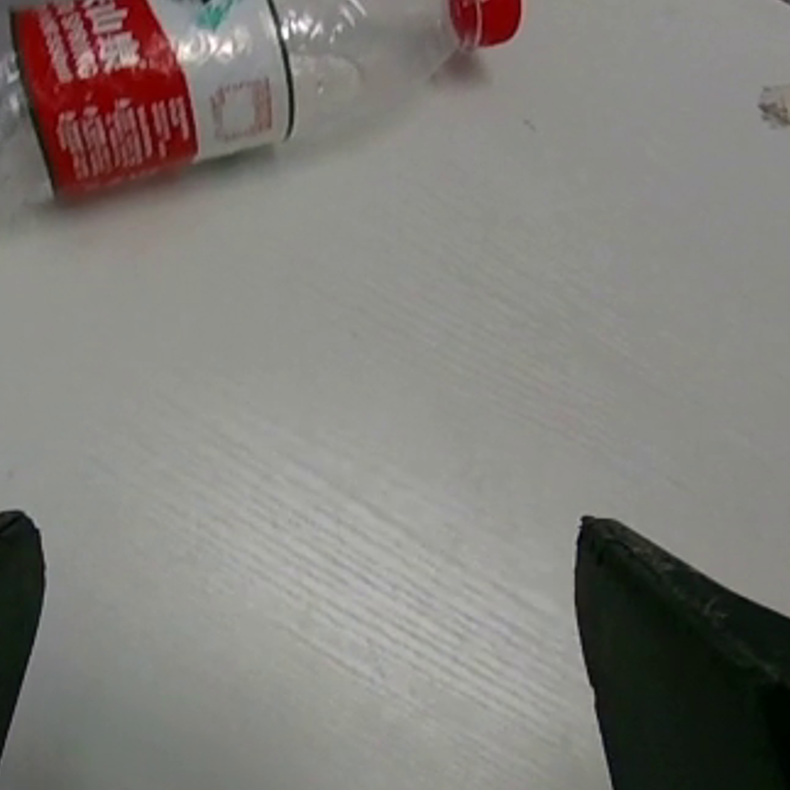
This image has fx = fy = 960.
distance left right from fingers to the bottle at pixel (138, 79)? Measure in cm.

left 6.2

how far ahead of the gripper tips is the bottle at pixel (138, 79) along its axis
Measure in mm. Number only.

206

